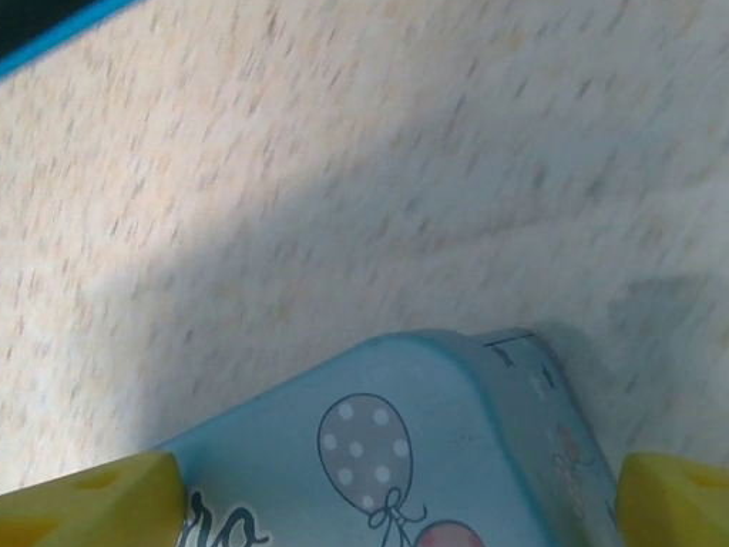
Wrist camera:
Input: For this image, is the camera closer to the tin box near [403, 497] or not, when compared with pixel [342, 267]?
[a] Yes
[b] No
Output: a
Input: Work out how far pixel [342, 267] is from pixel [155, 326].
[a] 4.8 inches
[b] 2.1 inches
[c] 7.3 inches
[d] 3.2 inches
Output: d
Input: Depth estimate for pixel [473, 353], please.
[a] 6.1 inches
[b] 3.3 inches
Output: b
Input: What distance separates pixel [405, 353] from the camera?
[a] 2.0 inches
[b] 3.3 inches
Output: b
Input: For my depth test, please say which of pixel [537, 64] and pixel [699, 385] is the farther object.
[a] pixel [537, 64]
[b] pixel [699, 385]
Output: a
